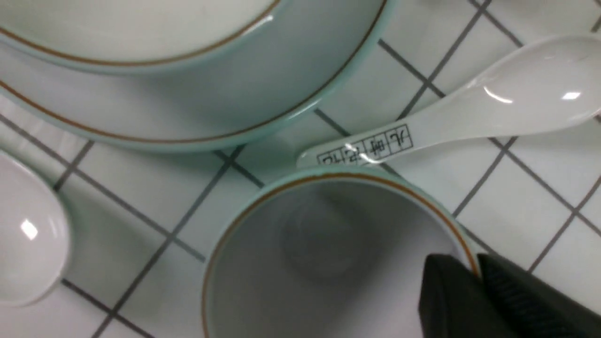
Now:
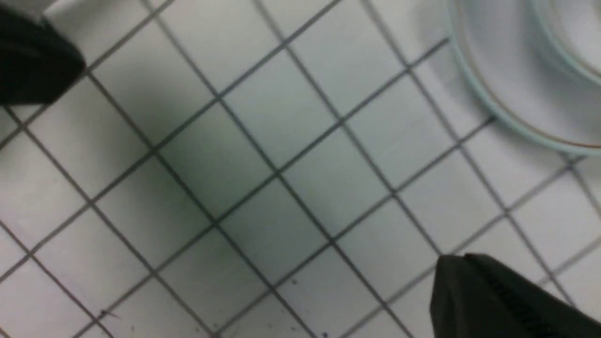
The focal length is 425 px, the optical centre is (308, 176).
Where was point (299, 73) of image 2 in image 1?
out of view
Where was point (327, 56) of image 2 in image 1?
out of view
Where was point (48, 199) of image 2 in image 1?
out of view
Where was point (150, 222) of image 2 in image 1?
out of view
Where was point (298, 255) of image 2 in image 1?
out of view
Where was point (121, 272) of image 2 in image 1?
out of view
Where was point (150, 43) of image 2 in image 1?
out of view
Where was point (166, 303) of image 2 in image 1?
out of view
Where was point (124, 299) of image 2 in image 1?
out of view
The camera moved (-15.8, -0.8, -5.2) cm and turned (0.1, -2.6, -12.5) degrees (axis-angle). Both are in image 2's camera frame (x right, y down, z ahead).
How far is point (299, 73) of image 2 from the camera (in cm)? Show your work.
Same point in image 1: out of view, so can't triangulate
Depth ≈ 21.5 cm
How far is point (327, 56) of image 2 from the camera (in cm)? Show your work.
Same point in image 1: out of view, so can't triangulate
Depth ≈ 21.4 cm
